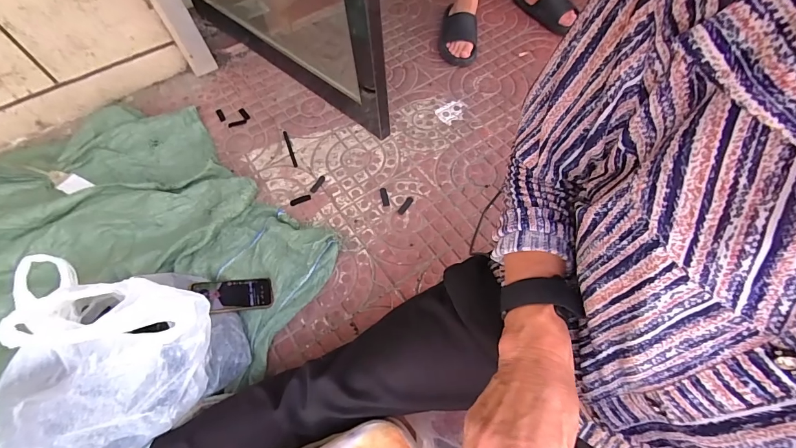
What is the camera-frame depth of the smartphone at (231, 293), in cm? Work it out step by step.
Opposite edges: (190, 290), (272, 284)
True size across the view ≈ 18.1 cm
Apparent size = √((272 - 190)² + (290 - 284)²) = 82 px
Focal length ≈ 360 px
Distance = focal length × true size / apparent size = 360 × 18.1 / 82 = 79.5 cm
